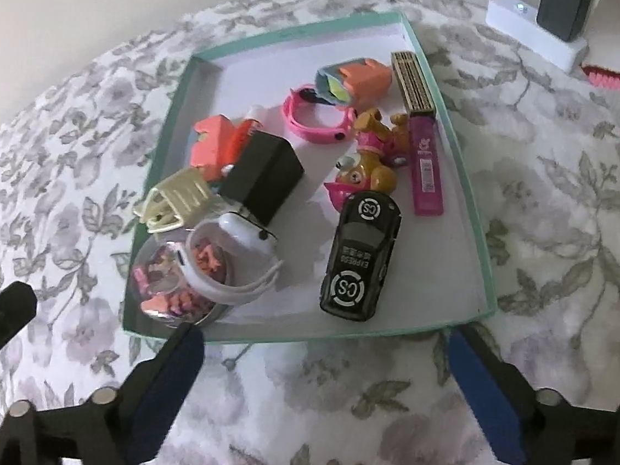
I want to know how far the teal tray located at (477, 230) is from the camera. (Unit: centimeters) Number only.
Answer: 18
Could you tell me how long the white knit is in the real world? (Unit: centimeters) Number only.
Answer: not in view
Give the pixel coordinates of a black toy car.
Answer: (361, 255)
